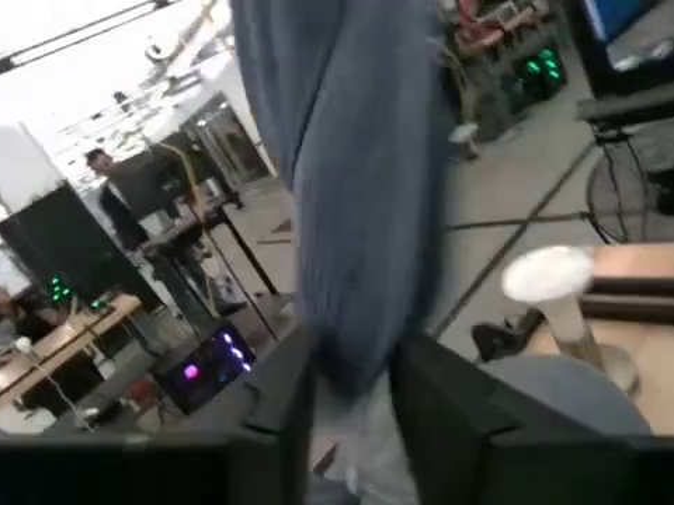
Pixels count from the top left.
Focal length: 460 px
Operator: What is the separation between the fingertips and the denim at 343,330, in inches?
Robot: about 0.4 inches
